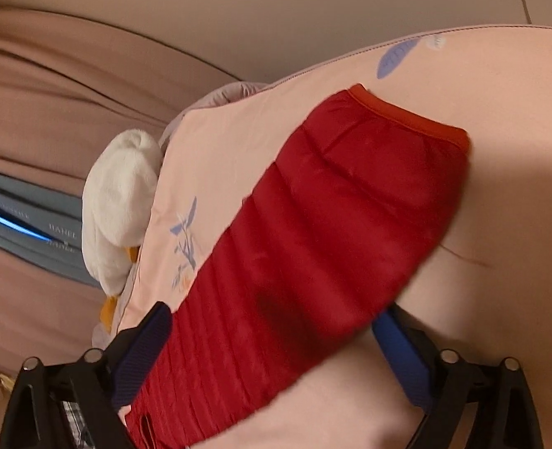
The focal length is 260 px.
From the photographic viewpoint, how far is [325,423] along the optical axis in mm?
100

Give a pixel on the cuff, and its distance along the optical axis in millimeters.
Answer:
(412, 117), 111 millimeters

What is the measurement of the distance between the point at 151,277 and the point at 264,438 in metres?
0.468

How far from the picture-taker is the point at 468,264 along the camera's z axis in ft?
0.256

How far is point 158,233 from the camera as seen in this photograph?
0.509 metres

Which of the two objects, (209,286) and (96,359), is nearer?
(96,359)

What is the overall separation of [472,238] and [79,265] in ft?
4.817

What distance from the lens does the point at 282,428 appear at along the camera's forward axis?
12.0 cm

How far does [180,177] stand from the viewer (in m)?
0.480

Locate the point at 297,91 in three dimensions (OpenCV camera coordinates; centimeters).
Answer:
(2.2, -13.4, 23.2)

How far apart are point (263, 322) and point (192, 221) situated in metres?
0.308

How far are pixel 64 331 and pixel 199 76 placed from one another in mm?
1647

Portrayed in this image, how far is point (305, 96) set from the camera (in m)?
0.215

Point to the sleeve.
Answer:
(333, 237)

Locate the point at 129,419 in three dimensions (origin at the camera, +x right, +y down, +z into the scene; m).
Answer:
(-0.223, 0.296, 0.255)

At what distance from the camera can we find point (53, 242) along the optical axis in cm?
94.7

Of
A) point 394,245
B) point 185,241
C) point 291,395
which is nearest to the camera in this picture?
point 394,245

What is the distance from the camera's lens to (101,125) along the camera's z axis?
92.4 centimetres

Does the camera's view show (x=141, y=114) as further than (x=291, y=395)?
Yes
